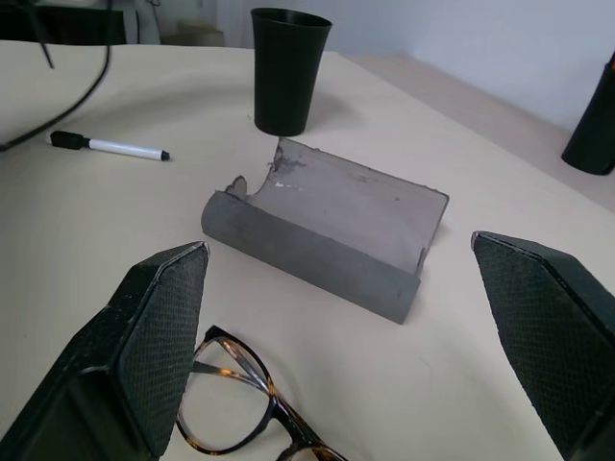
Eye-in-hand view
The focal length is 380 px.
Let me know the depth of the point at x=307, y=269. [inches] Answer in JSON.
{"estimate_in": 10}
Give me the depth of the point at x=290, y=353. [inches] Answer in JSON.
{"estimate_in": 8}
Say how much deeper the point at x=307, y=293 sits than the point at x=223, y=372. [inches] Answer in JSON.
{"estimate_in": 2}
